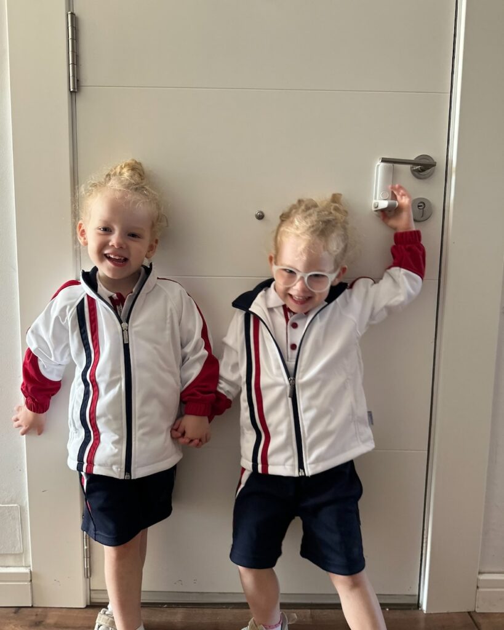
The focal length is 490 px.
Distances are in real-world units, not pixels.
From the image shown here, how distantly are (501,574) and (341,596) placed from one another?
566mm

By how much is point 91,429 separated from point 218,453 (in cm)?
38

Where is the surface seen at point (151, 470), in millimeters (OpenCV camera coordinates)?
(-258, 397, 1250)

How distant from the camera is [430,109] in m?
1.32

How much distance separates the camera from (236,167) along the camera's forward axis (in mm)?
1335

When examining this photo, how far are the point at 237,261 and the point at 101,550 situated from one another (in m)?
0.95

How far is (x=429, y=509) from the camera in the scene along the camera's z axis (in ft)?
4.75

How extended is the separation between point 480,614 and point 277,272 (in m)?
1.20

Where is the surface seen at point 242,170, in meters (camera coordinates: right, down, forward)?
(-0.03, -0.40, 1.33)

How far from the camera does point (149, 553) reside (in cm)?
148

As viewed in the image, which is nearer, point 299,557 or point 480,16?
point 480,16

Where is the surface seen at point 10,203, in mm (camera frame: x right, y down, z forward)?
(-663, -305, 1343)

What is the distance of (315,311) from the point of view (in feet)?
4.12

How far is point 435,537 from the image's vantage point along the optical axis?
1.44m

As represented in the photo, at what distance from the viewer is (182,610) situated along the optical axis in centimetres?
148

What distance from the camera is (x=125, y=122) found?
1313 millimetres

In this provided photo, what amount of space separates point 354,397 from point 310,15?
1.01m

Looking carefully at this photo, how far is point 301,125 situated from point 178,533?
123 centimetres

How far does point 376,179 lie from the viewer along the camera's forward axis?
52.2 inches
